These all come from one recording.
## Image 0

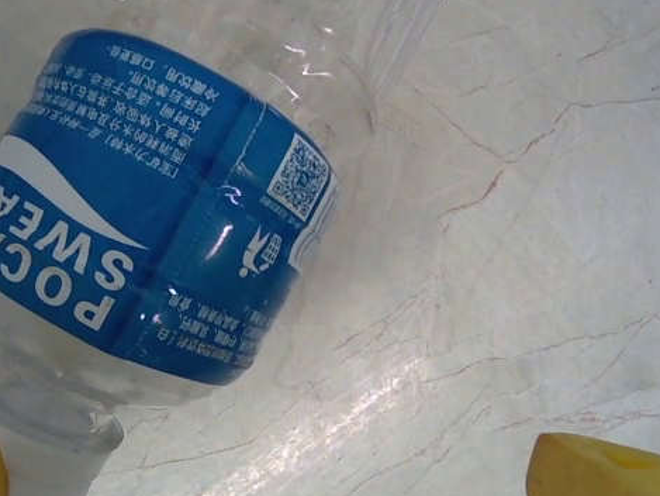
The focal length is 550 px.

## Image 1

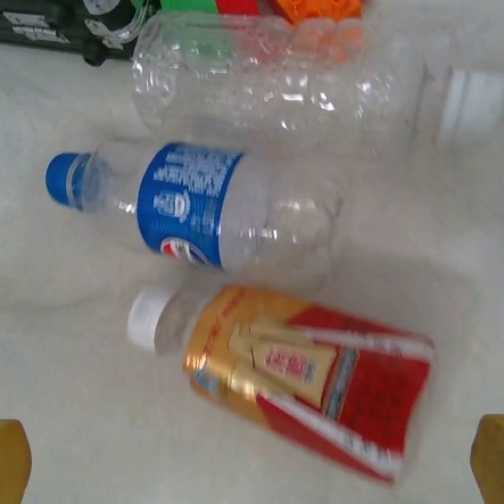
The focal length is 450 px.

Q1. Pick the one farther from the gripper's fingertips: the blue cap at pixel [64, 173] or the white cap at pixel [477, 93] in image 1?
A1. the blue cap

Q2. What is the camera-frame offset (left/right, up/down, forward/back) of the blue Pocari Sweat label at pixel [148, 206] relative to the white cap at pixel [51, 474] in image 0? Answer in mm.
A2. right by 20 mm; up by 46 mm; back by 14 mm

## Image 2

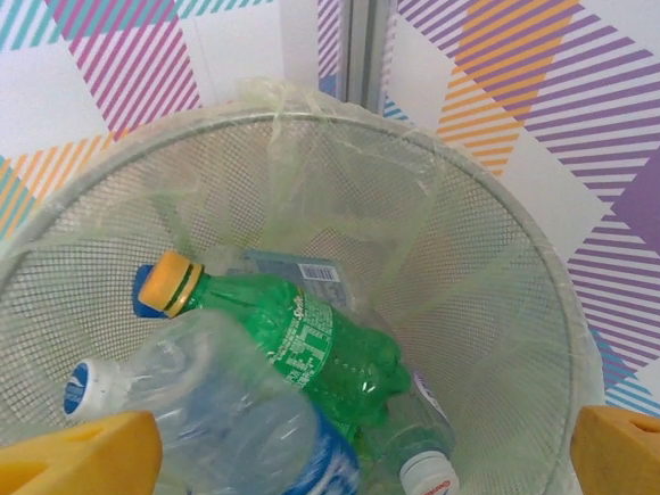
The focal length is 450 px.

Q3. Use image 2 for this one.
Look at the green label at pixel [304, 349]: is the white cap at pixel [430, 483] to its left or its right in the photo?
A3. right

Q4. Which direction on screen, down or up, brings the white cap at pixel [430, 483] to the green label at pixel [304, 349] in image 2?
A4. up

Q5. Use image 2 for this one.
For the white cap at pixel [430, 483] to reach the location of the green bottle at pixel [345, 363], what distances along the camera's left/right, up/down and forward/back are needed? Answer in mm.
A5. left by 48 mm; up by 70 mm; back by 7 mm

